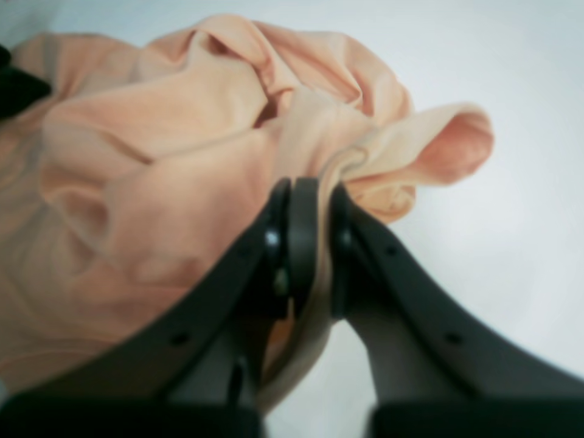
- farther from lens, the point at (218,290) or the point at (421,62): point at (421,62)
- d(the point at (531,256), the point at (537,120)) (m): 0.139
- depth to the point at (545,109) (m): 0.313
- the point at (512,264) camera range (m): 0.274
